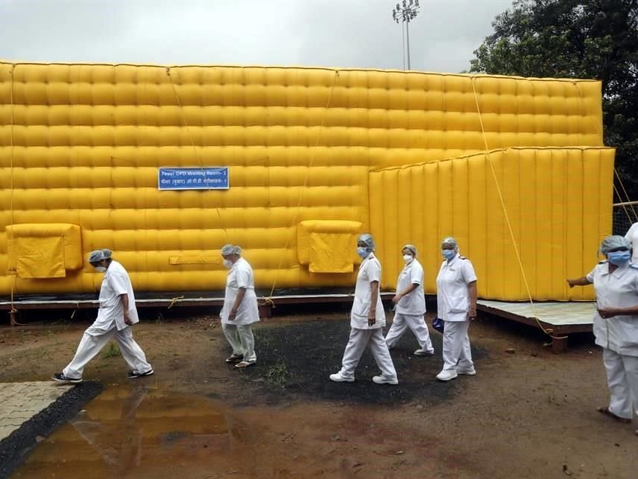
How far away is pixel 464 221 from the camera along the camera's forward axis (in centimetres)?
885

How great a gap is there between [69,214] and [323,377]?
20.0ft

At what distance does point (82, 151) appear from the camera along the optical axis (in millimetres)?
9628

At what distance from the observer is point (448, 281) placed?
5925 millimetres

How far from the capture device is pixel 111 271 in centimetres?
606

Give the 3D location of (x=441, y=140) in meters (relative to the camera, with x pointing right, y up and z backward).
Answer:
(2.36, 1.91, -10.36)

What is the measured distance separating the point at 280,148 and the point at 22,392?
236 inches

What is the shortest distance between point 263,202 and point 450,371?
17.0 ft

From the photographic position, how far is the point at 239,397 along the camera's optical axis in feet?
18.2

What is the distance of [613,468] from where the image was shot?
3774 mm

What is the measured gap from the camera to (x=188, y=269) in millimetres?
9824

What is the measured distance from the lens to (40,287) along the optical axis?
379 inches

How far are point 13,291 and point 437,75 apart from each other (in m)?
8.77

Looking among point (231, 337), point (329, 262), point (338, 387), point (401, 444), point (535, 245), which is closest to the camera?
point (401, 444)

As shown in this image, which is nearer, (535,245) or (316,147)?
(535,245)

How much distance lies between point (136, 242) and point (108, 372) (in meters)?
3.67

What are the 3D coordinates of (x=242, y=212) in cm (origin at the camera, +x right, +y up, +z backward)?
(-140, 50, -989)

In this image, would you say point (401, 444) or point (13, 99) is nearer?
point (401, 444)

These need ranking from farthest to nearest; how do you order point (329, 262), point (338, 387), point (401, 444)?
point (329, 262) → point (338, 387) → point (401, 444)

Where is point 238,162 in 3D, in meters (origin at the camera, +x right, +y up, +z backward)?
(-1.49, 1.43, -9.89)

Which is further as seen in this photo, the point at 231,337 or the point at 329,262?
the point at 329,262

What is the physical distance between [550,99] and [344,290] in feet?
17.9

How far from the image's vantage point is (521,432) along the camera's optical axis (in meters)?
4.47
